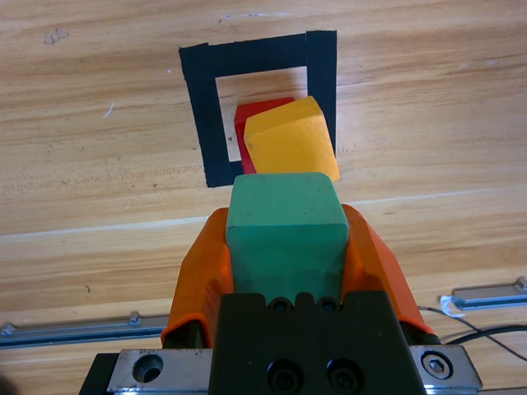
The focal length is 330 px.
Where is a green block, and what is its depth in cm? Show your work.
Location: (288, 232)
Endpoints: (226, 239), (347, 236)
Size in pixels = sqrt((347 - 226)^2 + (239 - 236)^2) = 121 px
Real size: about 4.1 cm
Depth = focal length * real size / size in pixels = 330 * 4.1 / 121 = 11.2 cm
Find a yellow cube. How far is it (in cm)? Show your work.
Location: (286, 139)
Endpoints: (253, 161), (329, 136)
Size in pixels = sqrt((329 - 253)^2 + (161 - 136)^2) = 80 px
Real size: about 3.9 cm
Depth = focal length * real size / size in pixels = 330 * 3.9 / 80 = 16.1 cm
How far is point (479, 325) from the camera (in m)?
0.351
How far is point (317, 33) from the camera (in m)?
0.207
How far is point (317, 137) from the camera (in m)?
0.158
